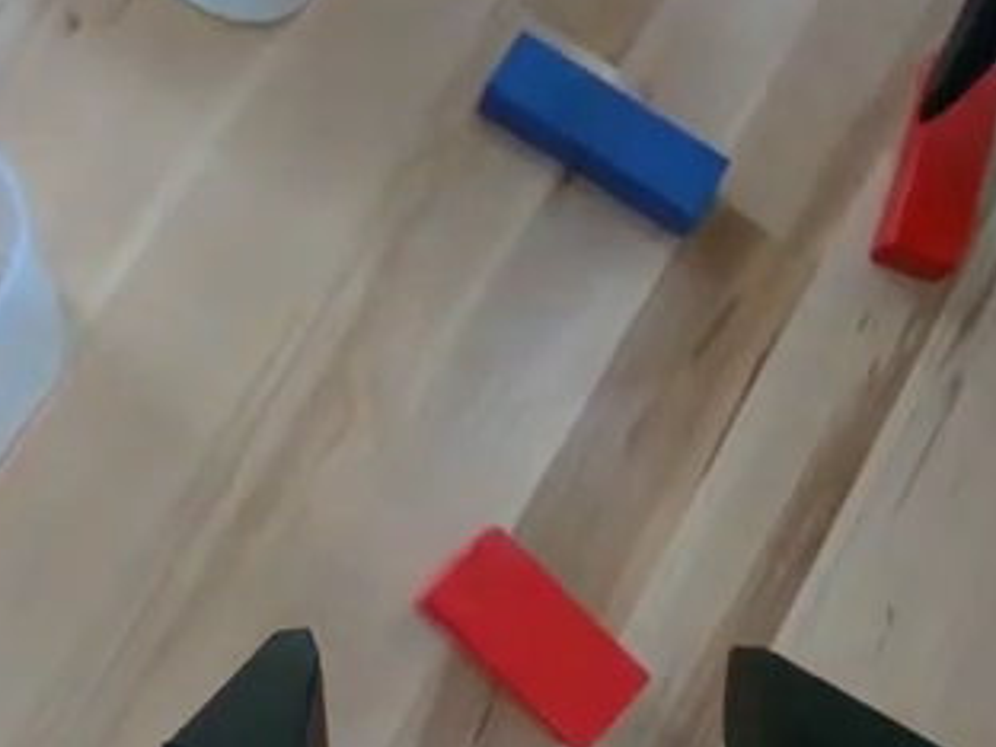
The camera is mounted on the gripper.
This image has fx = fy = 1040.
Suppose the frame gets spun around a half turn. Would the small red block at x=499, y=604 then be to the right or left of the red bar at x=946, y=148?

right

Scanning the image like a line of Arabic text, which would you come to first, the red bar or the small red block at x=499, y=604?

the red bar

